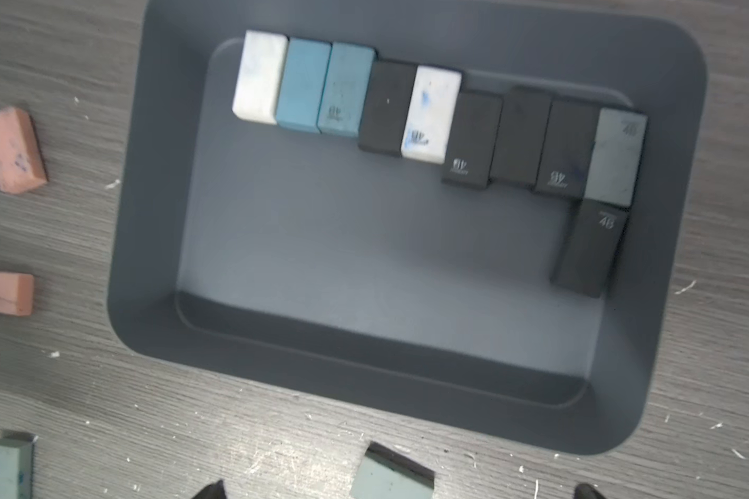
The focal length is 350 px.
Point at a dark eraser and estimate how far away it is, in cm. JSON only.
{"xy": [477, 108], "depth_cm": 18.9}
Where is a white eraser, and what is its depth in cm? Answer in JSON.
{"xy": [262, 60], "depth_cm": 20.0}
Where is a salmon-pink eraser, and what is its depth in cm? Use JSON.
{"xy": [9, 132], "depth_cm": 22.5}
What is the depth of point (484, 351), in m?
0.203
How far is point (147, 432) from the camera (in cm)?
23.2
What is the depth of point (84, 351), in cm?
23.6
